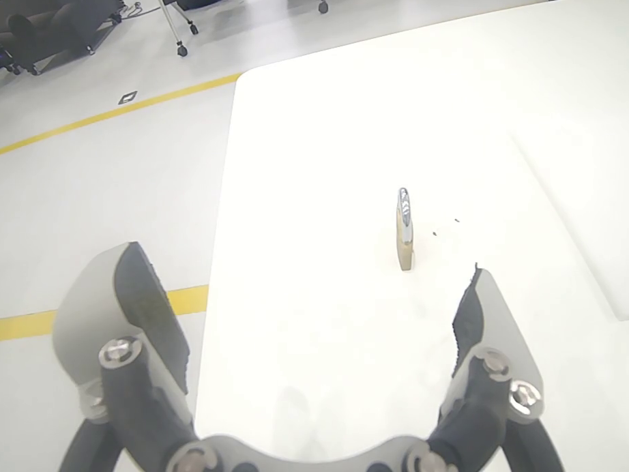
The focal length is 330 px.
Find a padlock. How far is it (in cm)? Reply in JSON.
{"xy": [404, 228], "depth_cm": 22.9}
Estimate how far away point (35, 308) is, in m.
1.38
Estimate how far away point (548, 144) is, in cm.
29.6
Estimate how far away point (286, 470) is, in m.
0.06
